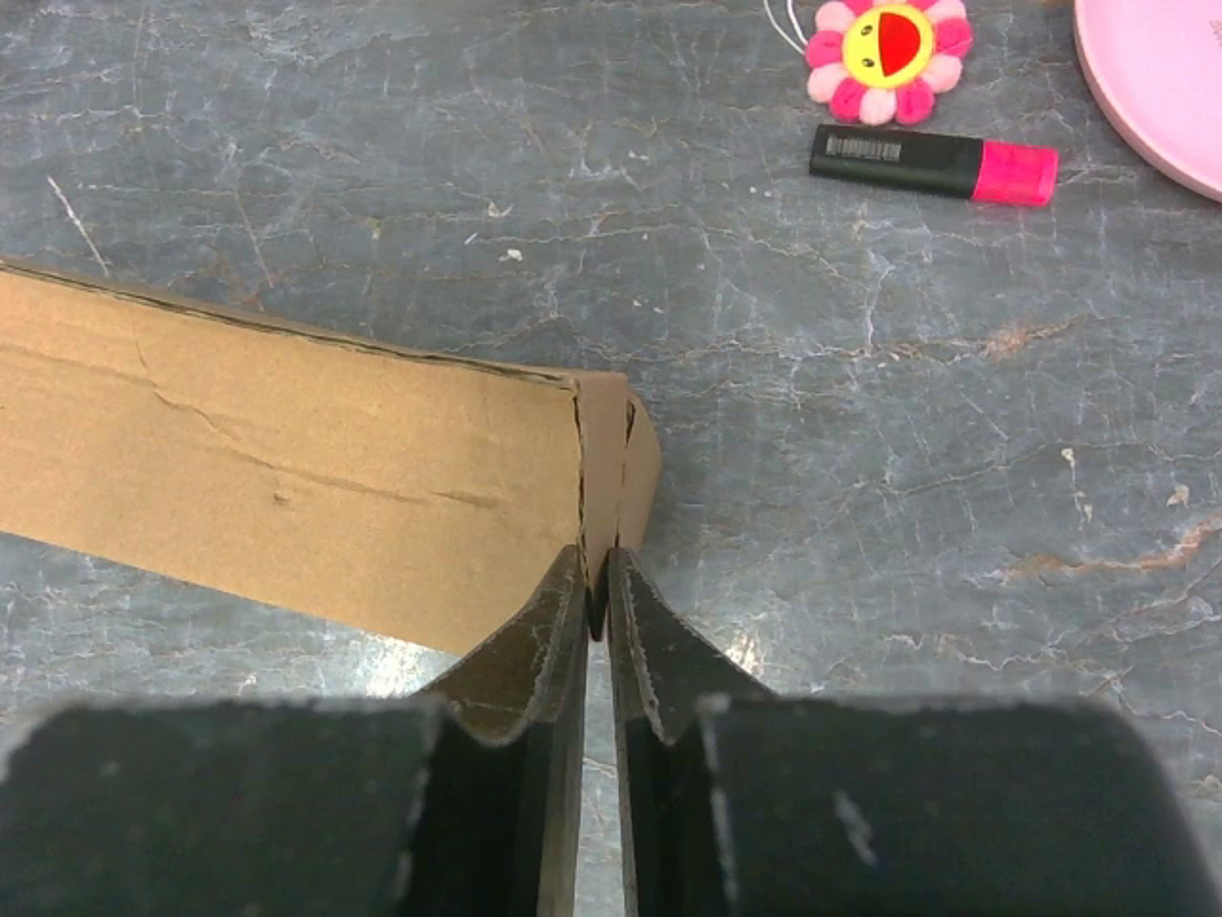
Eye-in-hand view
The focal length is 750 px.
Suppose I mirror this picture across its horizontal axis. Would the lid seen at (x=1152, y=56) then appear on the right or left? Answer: right
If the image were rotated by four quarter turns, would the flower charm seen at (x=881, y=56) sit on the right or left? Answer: right
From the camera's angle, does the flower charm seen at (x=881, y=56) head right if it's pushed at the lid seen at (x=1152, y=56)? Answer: yes
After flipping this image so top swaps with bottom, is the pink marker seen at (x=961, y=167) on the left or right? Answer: right
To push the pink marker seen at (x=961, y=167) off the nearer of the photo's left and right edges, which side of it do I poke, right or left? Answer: left
